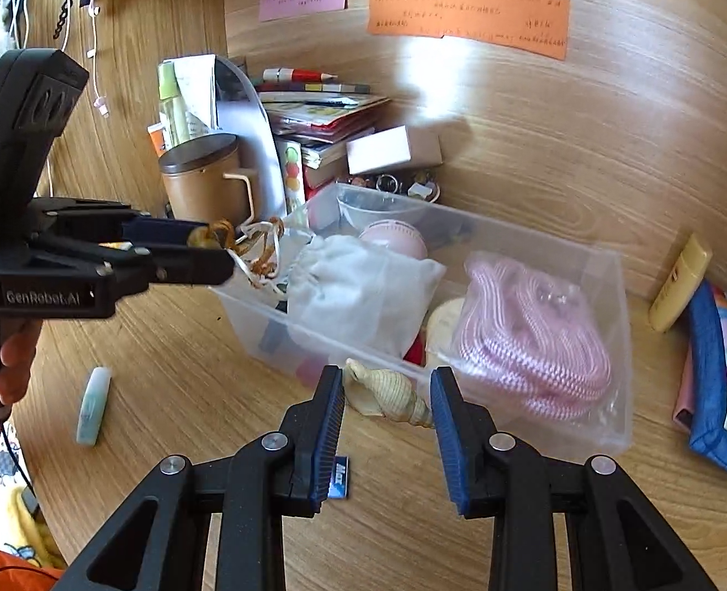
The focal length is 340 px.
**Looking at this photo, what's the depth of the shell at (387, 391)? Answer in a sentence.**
Along the camera's viewing axis, the shell at (387, 391) is 13 cm out.

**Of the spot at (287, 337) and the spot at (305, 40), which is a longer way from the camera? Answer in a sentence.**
Of the spot at (287, 337) and the spot at (305, 40), the camera is farther from the spot at (305, 40).

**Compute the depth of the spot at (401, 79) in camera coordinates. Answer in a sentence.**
The depth of the spot at (401, 79) is 31 cm.

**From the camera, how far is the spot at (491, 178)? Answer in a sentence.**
The image puts the spot at (491, 178) at a depth of 32 cm.

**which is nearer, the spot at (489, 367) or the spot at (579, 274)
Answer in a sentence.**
Between the spot at (489, 367) and the spot at (579, 274), the one that comes first in depth is the spot at (489, 367).

